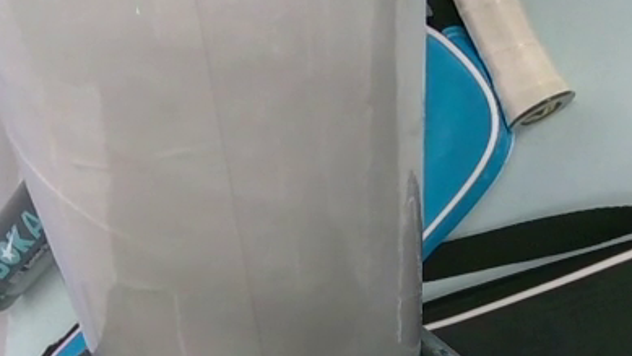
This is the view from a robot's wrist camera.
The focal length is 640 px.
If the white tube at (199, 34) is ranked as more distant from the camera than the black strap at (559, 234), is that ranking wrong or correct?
wrong
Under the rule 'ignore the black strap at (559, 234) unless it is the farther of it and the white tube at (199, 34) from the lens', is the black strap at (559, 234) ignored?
no
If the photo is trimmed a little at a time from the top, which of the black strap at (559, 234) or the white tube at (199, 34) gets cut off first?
the white tube
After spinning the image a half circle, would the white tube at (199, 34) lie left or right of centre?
right
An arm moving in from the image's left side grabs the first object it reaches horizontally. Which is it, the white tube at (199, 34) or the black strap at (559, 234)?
the white tube
